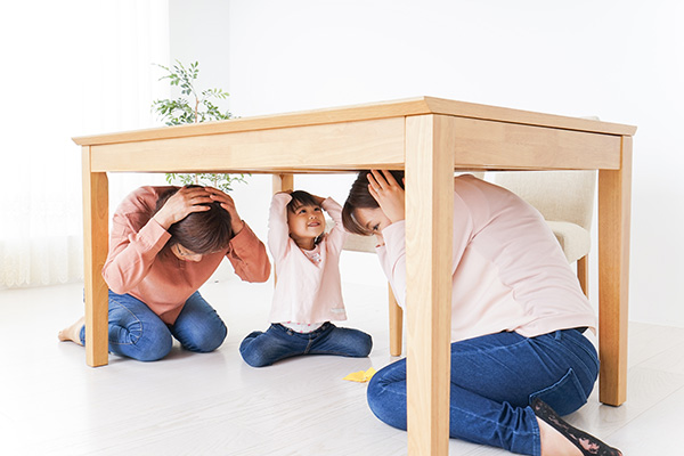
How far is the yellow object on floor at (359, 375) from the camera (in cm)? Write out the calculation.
Edge pixels: (343, 380), (376, 371)
Real size ≈ 8.1 cm
Size in the image = sqrt((376 - 343)^2 + (380 - 371)^2) = 34 px
Focal length ≈ 660 px
Depth = focal length * real size / size in the image = 660 * 8.1 / 34 = 157.2 cm
